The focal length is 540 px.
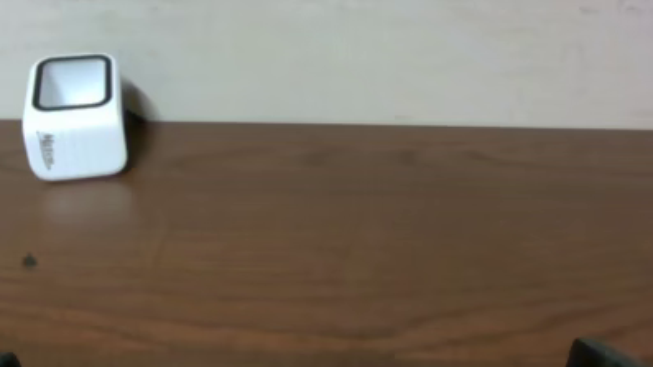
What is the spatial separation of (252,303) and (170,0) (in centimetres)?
34.1

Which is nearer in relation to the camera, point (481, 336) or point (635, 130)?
point (481, 336)

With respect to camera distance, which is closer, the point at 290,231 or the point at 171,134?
the point at 290,231

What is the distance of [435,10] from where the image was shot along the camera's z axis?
0.540 meters

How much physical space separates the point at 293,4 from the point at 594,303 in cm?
37.5

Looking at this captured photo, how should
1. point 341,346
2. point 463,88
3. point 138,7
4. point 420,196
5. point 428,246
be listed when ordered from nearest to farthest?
point 341,346 < point 428,246 < point 420,196 < point 138,7 < point 463,88

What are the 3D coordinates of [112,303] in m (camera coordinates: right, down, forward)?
(-0.142, 0.080, 0.341)

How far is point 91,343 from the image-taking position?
0.312 meters

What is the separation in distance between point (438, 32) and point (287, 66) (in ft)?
0.515

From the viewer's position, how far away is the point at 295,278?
1.223 feet

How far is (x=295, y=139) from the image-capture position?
1.869 ft

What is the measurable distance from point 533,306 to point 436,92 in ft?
0.935

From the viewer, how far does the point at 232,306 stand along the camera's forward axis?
13.58 inches

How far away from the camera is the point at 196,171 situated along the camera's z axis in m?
0.499

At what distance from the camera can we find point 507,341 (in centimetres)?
32.9

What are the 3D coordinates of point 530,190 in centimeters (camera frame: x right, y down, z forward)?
(18.1, 0.6, 49.1)

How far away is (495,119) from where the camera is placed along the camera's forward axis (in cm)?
59.7

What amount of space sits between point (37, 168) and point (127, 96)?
0.155m

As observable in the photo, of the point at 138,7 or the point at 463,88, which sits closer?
the point at 138,7

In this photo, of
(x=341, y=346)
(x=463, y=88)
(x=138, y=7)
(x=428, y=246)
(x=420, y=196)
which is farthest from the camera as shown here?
(x=463, y=88)

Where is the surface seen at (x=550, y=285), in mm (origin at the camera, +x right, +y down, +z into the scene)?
(153, 71, 378)

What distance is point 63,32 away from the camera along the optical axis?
548 mm

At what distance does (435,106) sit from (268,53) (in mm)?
187
